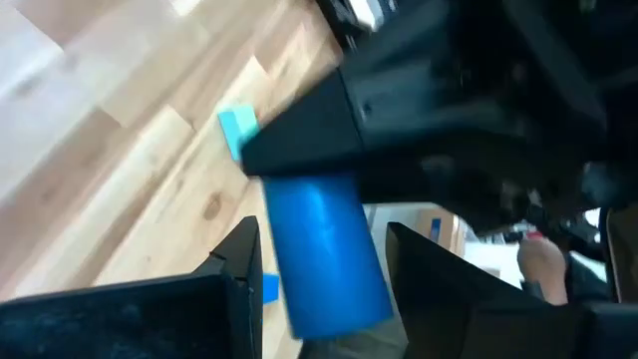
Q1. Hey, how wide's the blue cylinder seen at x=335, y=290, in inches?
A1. 1.1 inches

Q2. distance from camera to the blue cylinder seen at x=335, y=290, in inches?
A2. 3.3 inches

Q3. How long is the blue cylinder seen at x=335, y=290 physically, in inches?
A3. 1.7 inches

